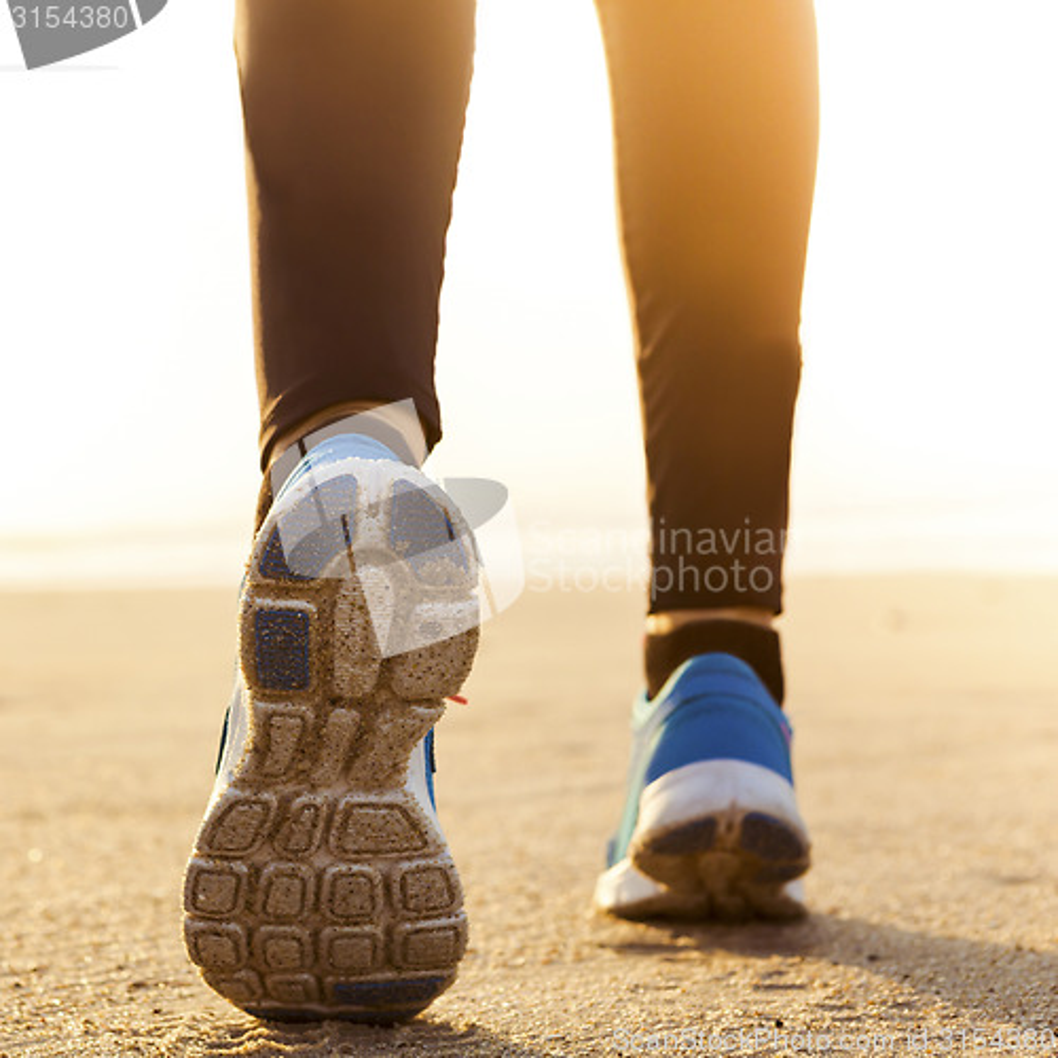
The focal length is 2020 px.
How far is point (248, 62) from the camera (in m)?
0.952
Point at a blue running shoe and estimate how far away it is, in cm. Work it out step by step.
Pixel: (337, 750)
Endpoints: (307, 1016), (371, 441)
Apparent size = sqrt((371 - 307)**2 + (1016 - 441)**2) = 579 px
Actual size ~ 24.1 cm
Depth = focal length * actual size / apparent size = 2020 * 24.1 / 579 = 84.1 cm
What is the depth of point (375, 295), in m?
0.920
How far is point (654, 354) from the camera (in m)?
1.125
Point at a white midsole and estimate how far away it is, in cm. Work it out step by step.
Pixel: (716, 796)
Endpoints: (640, 803), (792, 790)
Apparent size = sqrt((792 - 640)**2 + (803 - 790)**2) = 153 px
Actual size ~ 7.8 cm
Depth = focal length * actual size / apparent size = 2020 * 7.8 / 153 = 103.0 cm
